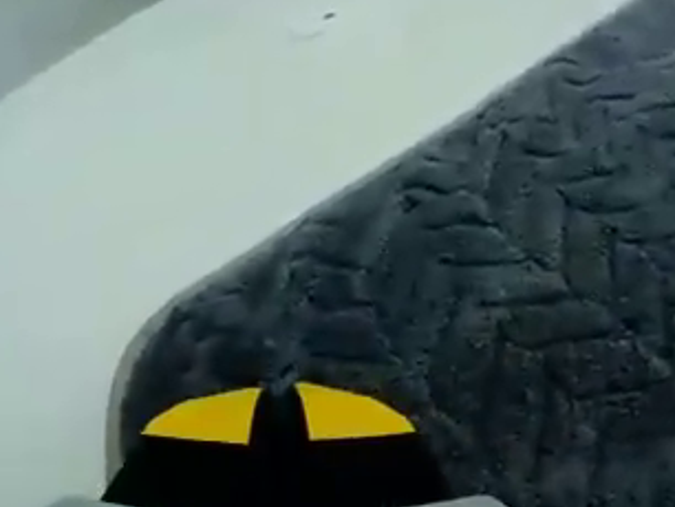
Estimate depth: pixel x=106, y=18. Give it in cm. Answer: Roughly 201cm from the viewpoint.
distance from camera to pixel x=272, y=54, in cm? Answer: Approximately 32cm.
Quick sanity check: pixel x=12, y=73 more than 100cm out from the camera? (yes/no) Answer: yes
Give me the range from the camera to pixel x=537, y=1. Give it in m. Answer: Pixel x=537, y=1 sits about 0.25m away.
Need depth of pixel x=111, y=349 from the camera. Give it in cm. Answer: Estimated at 16cm.
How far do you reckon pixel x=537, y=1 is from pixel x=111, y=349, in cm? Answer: It comes to 31cm.
